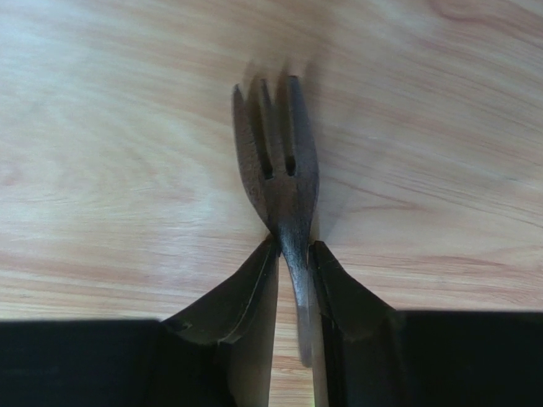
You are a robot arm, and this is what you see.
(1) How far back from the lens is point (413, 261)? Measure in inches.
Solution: It's 6.5 inches away.
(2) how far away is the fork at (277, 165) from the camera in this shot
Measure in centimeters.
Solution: Its depth is about 12.0 centimeters.
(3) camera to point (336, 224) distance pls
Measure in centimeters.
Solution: About 14.5 centimeters.
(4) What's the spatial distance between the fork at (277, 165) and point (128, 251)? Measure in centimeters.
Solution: About 6.5 centimeters apart.
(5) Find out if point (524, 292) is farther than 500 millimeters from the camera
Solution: no
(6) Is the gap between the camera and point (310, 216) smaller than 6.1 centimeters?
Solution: no
